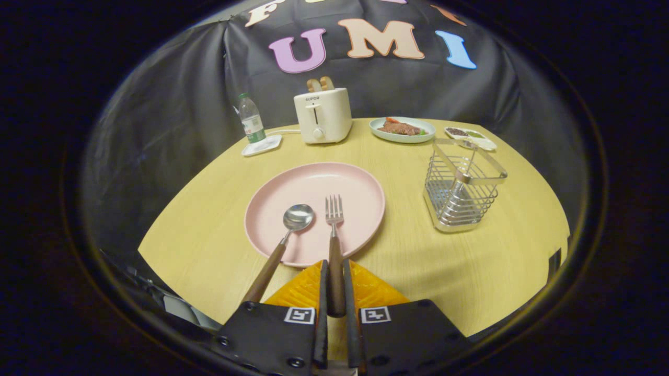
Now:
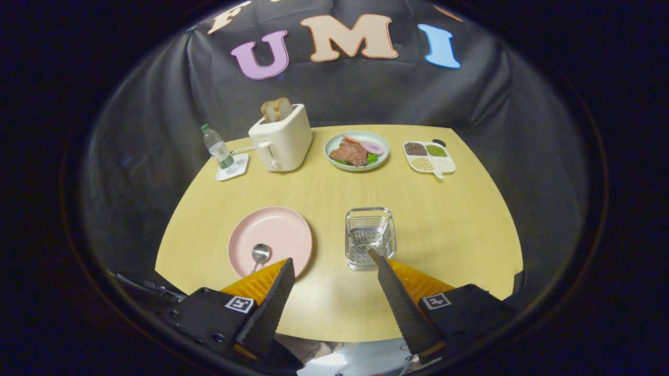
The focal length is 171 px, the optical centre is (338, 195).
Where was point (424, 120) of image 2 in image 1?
[454, 117]
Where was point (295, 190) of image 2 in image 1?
[342, 157]
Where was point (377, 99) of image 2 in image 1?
[410, 95]
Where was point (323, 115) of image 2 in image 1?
[358, 109]
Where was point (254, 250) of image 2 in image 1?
[288, 213]
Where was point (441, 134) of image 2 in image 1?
[473, 128]
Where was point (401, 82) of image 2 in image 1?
[430, 79]
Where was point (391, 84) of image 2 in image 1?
[421, 81]
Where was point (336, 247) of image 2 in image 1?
[410, 207]
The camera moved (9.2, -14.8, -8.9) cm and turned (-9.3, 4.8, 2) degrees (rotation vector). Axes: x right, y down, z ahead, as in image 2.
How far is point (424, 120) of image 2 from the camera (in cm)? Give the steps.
Same point in image 1: (454, 117)
Lens distortion: too large to triangulate
Estimated depth ≈ 65.0 cm
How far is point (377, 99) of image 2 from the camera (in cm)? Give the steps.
Same point in image 1: (410, 95)
Lens distortion: too large to triangulate
Estimated depth ≈ 62.1 cm
